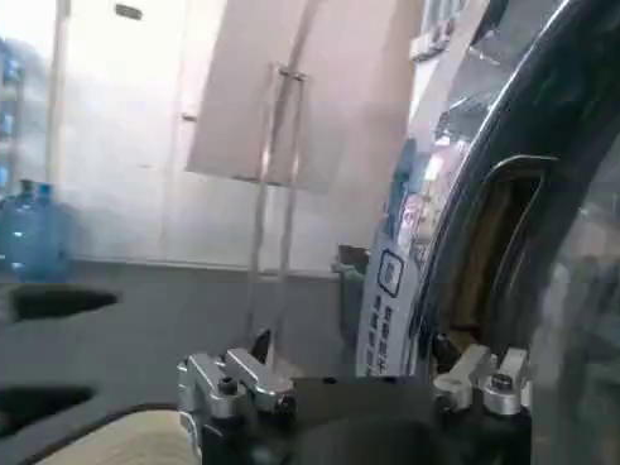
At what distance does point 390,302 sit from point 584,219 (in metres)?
0.12

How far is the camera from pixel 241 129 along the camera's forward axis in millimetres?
1260

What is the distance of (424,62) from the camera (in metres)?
1.82

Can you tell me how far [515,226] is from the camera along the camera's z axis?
24.0 cm

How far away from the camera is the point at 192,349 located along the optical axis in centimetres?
158.8

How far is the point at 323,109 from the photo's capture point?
139.5 centimetres

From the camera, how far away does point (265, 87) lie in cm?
127.0

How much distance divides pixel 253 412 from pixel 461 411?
0.222 ft

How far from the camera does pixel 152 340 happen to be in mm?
1630

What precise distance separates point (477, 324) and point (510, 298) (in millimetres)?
25

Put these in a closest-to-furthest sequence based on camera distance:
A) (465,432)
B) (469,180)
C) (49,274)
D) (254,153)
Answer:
1. (465,432)
2. (469,180)
3. (254,153)
4. (49,274)

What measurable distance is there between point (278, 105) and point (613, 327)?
1206mm

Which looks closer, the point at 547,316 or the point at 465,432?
the point at 465,432

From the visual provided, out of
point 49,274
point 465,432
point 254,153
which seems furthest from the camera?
point 49,274

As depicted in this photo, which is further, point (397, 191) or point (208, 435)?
point (397, 191)

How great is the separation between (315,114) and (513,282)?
121.2cm

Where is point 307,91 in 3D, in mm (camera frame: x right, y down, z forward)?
(-6, -450, 1350)

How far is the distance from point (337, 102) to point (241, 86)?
347 millimetres

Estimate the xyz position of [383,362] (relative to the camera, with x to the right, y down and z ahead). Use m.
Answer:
(0.044, 0.076, 0.244)

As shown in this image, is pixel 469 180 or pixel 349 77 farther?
pixel 349 77

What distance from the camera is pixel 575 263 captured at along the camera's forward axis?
0.23 meters

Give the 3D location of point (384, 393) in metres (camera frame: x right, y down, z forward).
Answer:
(0.026, 0.057, 0.145)

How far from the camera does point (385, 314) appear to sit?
243mm
